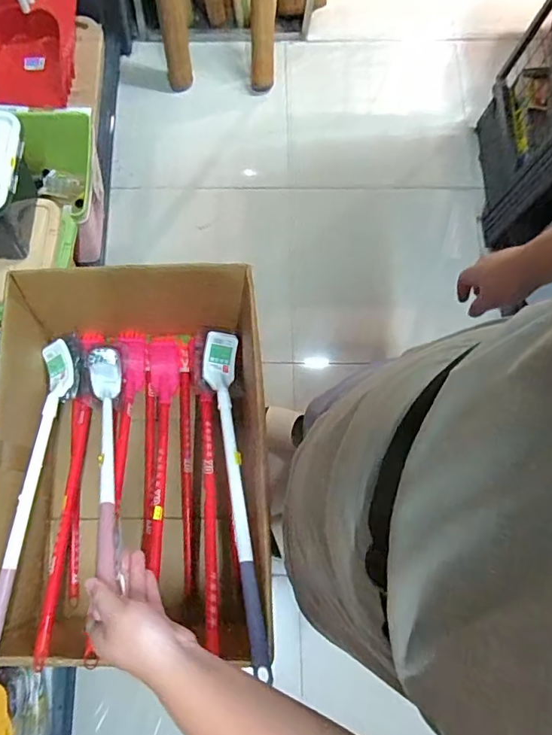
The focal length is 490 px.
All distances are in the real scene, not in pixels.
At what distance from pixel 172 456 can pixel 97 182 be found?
76.6cm

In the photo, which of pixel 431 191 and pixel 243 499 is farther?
pixel 431 191

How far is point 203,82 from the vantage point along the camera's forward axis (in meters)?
1.889

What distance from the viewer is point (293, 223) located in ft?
5.681

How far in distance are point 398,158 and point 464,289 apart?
51.06 inches

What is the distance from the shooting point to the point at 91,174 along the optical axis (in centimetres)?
124.3

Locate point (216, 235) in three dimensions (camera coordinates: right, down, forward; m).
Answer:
(-0.209, -0.435, 1.650)

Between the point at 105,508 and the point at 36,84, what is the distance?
150.7cm

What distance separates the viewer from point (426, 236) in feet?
5.981

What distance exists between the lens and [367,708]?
584 millimetres

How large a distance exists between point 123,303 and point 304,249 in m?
1.017

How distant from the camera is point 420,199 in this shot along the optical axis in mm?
1834

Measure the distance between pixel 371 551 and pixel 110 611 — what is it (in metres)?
0.247

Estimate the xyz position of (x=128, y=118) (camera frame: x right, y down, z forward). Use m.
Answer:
(-0.524, -0.862, 1.708)

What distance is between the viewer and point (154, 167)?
179.3 centimetres

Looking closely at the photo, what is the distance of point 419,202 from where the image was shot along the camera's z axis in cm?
183.2

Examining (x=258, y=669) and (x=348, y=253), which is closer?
(x=258, y=669)

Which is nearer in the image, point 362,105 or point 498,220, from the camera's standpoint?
point 498,220

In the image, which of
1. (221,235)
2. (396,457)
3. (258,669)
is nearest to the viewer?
(396,457)

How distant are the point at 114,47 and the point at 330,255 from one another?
3.537 ft

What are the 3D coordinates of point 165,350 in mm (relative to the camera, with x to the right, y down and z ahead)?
(-206, -30, 882)

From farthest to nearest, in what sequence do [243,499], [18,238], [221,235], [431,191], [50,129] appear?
[431,191]
[221,235]
[50,129]
[18,238]
[243,499]

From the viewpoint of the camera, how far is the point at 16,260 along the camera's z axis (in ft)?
3.384
